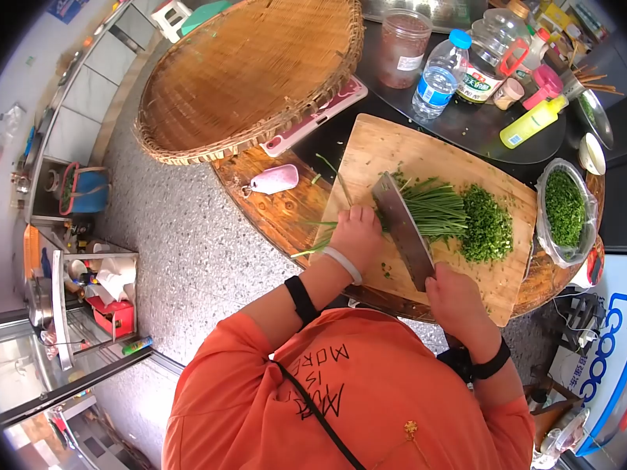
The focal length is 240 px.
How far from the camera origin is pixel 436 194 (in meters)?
0.376

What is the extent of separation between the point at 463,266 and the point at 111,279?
5.927 feet

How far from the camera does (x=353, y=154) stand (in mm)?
417

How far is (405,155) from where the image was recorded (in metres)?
0.403

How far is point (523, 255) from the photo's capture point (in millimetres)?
362

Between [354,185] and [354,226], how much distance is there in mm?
104

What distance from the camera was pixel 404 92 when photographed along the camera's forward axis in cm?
42.6

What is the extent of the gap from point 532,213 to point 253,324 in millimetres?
579

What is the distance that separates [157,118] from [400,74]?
0.565 metres

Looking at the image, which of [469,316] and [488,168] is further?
[488,168]

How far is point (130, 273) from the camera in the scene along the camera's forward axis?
1.331m

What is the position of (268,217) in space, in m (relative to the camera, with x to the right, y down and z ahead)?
(-0.087, -0.035, 0.460)

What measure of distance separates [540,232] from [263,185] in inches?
23.26

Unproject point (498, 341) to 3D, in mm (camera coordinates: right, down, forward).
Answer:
(224, 127, 207)

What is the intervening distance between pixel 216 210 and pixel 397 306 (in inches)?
48.11

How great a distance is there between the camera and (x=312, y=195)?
0.450 meters

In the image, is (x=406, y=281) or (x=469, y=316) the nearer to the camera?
(x=469, y=316)

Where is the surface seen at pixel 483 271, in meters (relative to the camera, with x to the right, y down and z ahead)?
(0.325, 0.065, 0.374)

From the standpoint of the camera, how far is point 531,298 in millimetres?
375

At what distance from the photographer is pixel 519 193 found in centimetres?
36.4
